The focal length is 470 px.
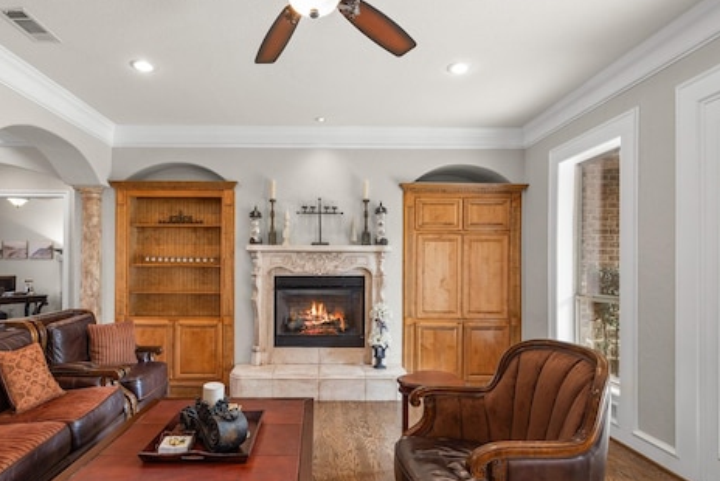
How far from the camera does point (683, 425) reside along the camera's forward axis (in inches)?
121

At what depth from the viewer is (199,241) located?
5.34 metres

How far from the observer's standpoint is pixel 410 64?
12.1ft

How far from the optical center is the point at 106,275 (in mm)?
4918

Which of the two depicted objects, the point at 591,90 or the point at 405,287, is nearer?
the point at 591,90

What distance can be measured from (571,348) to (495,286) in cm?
313

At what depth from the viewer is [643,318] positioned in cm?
348

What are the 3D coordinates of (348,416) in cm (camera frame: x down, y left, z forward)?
(158, 11, 412)

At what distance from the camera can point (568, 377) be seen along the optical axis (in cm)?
219

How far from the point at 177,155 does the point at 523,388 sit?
427 cm

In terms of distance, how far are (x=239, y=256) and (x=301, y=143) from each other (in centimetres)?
143

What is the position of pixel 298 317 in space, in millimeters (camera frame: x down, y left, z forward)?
(871, 701, 5202)

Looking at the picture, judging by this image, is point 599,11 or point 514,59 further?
point 514,59

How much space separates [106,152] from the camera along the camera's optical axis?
492 cm

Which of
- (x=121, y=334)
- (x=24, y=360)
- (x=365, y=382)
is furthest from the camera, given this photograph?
(x=365, y=382)

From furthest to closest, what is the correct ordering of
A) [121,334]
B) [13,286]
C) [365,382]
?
1. [13,286]
2. [365,382]
3. [121,334]

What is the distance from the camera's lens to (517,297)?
5389 millimetres

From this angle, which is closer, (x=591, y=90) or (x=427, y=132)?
(x=591, y=90)

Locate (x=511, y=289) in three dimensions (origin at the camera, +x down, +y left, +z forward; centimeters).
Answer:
(56, -165, 541)

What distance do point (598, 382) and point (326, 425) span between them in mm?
2443

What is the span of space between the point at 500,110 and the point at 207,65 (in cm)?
281

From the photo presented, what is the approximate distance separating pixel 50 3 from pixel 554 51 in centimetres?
329

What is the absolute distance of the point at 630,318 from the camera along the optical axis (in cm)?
359
